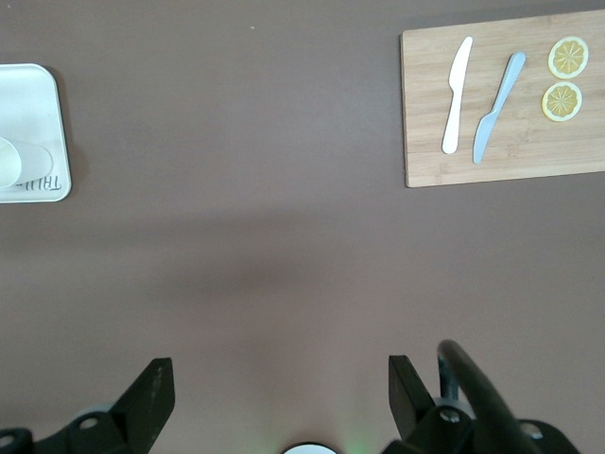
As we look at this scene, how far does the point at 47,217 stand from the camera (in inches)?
24.92

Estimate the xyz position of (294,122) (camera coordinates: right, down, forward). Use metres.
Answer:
(-0.016, -0.172, 0.593)

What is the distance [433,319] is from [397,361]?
0.56 m

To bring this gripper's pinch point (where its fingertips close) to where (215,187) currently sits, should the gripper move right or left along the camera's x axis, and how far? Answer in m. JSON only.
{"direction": "left", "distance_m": 0.140}

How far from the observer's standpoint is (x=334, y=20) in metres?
0.56

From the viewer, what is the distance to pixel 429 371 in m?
0.67

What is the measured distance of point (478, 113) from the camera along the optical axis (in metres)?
0.57

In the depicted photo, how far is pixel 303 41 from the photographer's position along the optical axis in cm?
56.9

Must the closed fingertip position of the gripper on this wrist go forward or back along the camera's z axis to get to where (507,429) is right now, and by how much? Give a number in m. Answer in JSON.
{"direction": "back", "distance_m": 0.077}

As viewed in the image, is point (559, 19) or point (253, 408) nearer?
point (559, 19)

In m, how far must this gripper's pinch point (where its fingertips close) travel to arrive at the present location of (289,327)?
0.51

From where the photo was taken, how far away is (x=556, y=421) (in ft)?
2.23

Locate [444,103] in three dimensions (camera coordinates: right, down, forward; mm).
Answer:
(219, -195, 569)

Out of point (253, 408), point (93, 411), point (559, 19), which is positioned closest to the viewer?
point (93, 411)

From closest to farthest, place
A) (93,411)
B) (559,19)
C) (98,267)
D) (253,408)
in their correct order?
1. (93,411)
2. (559,19)
3. (98,267)
4. (253,408)

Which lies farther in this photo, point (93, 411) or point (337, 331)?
point (337, 331)

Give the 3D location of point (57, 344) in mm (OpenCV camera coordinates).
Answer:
(-463, 217, 678)

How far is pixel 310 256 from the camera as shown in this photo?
0.63 meters

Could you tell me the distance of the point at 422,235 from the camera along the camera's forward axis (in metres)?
0.62

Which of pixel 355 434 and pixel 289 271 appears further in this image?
pixel 355 434

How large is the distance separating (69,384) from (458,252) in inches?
29.95

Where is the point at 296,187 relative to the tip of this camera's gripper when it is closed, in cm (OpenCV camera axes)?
(-0.3, -12.8, 44.9)

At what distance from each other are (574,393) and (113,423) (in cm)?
82.8

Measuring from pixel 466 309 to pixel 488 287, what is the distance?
55 mm

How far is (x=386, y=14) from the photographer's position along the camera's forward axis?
0.56 m

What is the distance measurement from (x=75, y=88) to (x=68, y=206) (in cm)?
19.7

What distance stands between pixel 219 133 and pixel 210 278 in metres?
0.25
